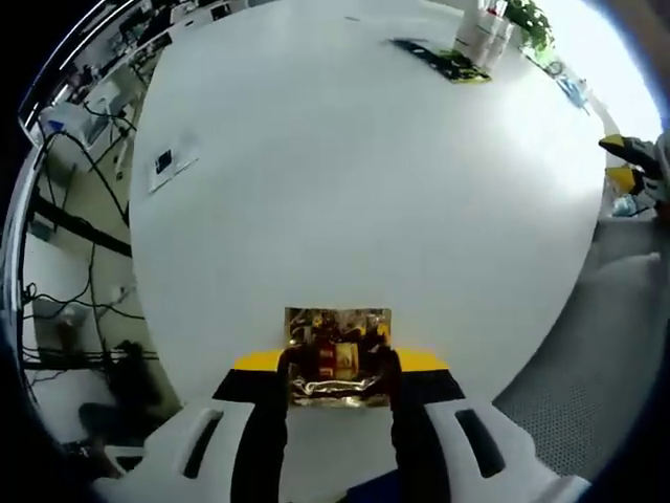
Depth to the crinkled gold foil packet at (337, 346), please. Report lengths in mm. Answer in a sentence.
The range from the camera to the crinkled gold foil packet at (337, 346) is 117 millimeters.
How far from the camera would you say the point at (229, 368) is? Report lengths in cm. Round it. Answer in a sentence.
Along the camera's viewing axis, the point at (229, 368) is 12 centimeters out.
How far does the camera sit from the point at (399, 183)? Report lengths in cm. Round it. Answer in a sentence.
The depth of the point at (399, 183) is 15 centimeters.
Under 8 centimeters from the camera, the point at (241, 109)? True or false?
false
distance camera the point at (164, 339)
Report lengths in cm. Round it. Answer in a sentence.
The range from the camera to the point at (164, 339) is 12 centimeters.
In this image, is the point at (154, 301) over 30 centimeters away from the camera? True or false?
false
